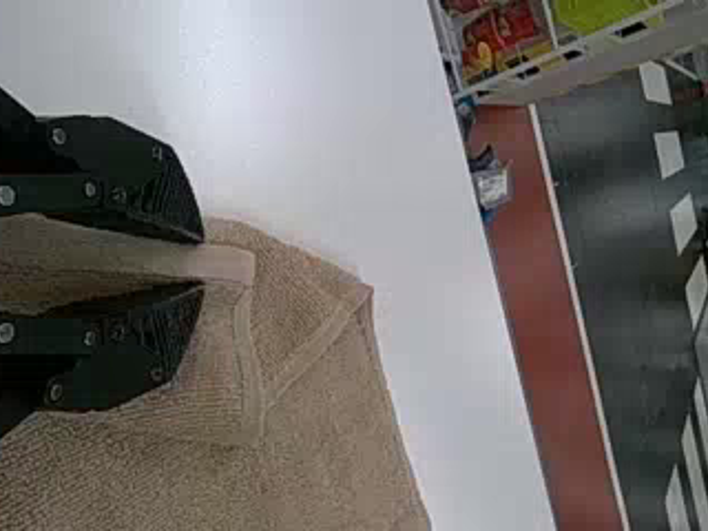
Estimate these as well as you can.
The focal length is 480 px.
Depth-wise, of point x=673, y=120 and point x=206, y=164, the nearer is point x=206, y=164.
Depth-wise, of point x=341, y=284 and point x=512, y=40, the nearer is point x=341, y=284.
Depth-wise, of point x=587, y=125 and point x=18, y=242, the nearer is point x=18, y=242.
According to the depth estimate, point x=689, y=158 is 7.00 metres from the camera.
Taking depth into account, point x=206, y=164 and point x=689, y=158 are 8.61 metres apart.
